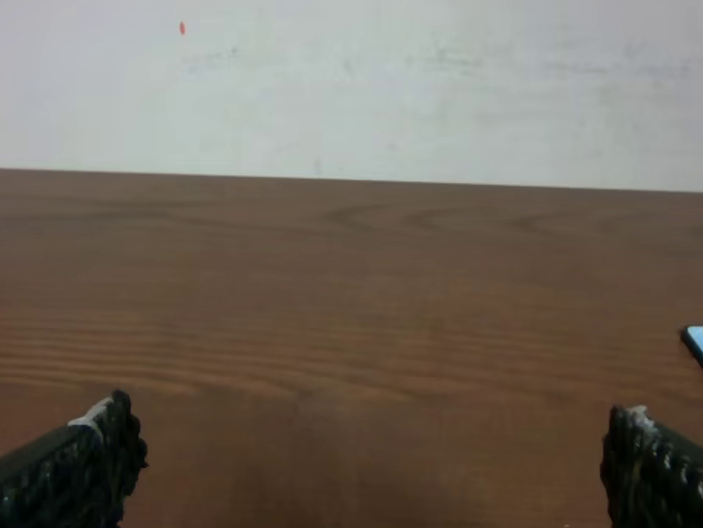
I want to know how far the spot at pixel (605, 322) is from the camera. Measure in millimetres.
About 384 millimetres.
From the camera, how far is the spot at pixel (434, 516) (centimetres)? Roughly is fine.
The depth is 25 centimetres.
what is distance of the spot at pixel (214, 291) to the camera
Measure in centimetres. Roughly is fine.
Approximately 42 centimetres.
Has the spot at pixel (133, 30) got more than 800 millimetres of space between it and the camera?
No
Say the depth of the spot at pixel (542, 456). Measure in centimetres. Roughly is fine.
I'd estimate 28 centimetres.
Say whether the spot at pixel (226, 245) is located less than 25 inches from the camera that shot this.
Yes
